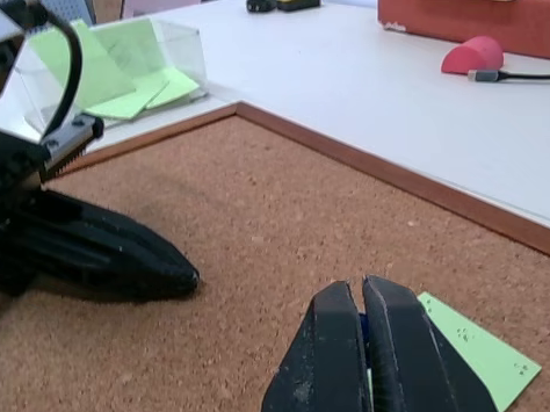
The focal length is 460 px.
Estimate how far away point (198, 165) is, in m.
0.288
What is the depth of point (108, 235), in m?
0.183
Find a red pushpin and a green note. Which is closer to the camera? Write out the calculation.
Red pushpin: pixel (479, 53), depth ≈ 42.2 cm
Green note: pixel (506, 370), depth ≈ 15.2 cm
Comparison: 15.2 < 42.2
Closer: green note
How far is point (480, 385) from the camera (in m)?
0.067
